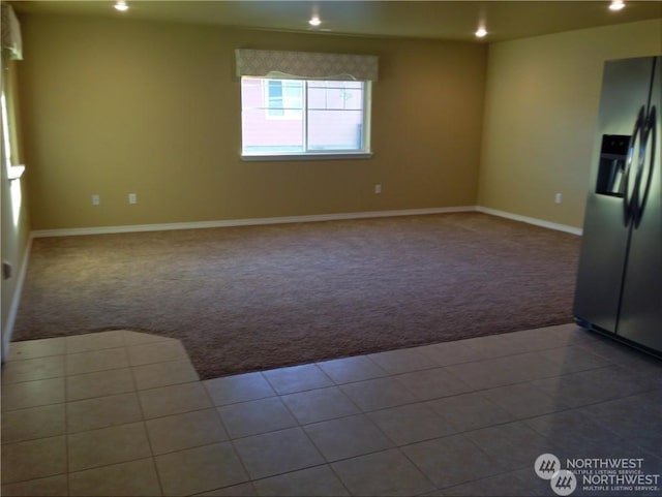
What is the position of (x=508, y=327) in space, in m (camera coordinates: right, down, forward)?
(1.16, 0.52, 3.67)

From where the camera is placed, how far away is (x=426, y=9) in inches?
199

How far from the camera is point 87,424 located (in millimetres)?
2445

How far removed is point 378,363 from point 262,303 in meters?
1.23

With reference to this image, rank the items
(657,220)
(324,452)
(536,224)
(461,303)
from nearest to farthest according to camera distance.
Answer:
(324,452) → (657,220) → (461,303) → (536,224)

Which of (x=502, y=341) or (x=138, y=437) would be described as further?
(x=502, y=341)

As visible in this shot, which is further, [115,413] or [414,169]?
[414,169]

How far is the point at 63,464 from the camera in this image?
2162 mm

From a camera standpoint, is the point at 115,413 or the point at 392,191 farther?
the point at 392,191

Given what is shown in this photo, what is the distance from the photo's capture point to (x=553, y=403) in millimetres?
2695

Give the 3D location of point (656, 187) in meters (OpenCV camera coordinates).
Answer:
(1.78, -0.33, 3.06)

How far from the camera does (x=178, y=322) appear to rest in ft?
11.9

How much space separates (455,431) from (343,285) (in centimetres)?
216

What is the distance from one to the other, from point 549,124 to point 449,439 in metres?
5.52

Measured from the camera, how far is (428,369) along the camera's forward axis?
3.04 m

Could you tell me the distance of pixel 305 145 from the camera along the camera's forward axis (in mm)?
7074

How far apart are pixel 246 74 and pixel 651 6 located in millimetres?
4055

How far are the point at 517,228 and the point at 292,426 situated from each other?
5.18 m

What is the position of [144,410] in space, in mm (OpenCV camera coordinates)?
(-853, 742, 2559)

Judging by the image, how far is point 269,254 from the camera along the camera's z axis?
547cm

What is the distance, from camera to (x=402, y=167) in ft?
24.8

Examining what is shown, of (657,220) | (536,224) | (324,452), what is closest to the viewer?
(324,452)

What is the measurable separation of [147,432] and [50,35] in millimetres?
4881
